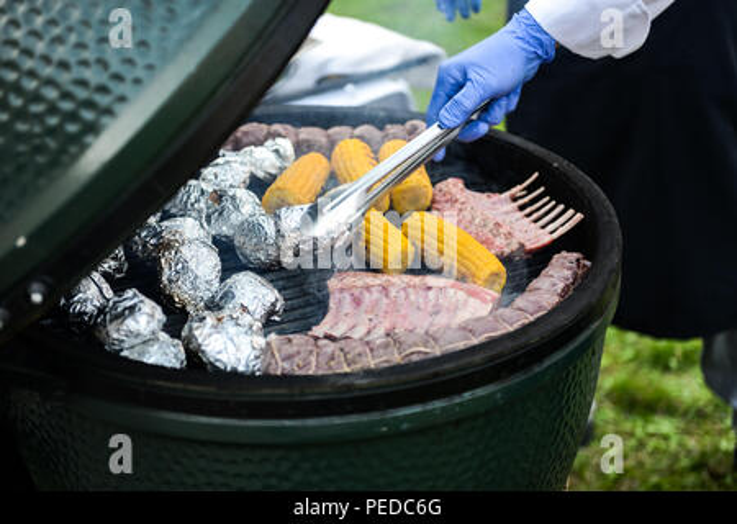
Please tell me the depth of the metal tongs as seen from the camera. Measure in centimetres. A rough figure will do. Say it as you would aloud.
one hundred thirty-seven centimetres
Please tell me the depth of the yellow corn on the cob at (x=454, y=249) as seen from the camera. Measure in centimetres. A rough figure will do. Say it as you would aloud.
one hundred forty-eight centimetres
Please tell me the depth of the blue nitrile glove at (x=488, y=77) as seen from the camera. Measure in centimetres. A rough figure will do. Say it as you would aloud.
one hundred fifty-one centimetres
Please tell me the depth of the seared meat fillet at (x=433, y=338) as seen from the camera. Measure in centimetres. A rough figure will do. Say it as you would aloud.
one hundred twenty-nine centimetres
